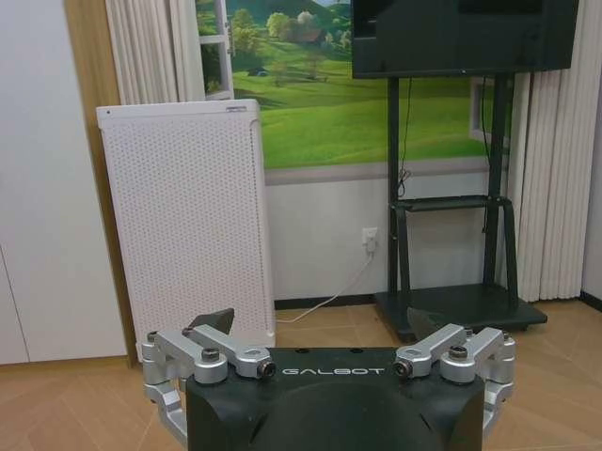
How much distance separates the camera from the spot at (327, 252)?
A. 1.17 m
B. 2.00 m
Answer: B
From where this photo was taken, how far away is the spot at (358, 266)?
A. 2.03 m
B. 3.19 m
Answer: A
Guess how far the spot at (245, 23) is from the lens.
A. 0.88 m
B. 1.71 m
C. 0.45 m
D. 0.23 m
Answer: B
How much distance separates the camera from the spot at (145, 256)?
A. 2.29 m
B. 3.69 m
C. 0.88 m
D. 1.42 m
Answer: D
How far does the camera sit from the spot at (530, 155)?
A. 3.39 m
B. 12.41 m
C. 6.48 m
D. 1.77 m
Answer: D
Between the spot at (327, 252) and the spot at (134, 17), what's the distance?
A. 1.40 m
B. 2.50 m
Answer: A
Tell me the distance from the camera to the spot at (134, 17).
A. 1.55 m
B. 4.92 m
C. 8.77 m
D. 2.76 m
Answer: A
